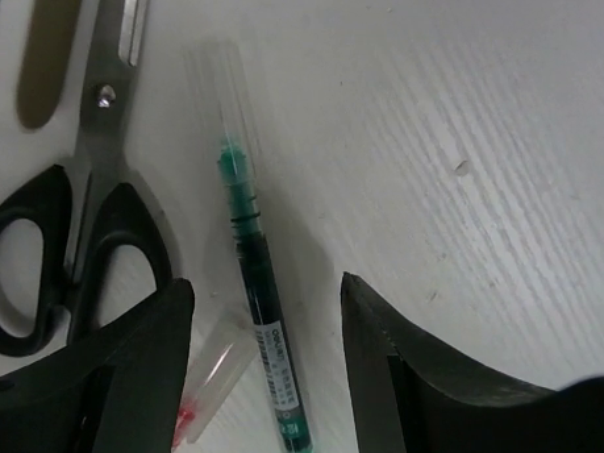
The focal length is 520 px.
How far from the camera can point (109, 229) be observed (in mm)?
155

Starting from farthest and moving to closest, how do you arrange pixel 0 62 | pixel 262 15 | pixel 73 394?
pixel 262 15 > pixel 0 62 > pixel 73 394

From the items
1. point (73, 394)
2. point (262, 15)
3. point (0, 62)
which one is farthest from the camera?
point (262, 15)

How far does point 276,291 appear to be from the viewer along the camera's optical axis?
0.161m

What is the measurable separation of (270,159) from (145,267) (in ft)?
0.172

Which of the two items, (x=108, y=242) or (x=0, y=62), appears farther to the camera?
(x=108, y=242)

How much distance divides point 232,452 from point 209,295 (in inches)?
2.23

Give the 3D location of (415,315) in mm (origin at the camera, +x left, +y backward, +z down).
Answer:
(-36, -166, 28)

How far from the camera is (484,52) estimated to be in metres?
0.149

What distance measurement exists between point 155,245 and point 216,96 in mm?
48

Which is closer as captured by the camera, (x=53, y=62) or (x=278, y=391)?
(x=53, y=62)

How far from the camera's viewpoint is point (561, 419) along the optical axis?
37 mm

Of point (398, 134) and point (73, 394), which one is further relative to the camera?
point (398, 134)

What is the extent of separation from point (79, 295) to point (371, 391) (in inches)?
4.10

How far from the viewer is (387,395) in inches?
3.22

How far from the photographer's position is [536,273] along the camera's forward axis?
0.163 metres

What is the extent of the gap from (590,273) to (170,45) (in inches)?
5.68

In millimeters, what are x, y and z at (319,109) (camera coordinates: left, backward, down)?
(-5, -153, -34)

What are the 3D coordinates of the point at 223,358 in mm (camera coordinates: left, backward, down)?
(26, -169, 43)

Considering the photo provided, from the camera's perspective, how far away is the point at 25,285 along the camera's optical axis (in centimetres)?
16.4

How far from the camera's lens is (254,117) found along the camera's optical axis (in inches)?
6.02

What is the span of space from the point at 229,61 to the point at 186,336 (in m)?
0.079

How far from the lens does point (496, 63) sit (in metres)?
0.150
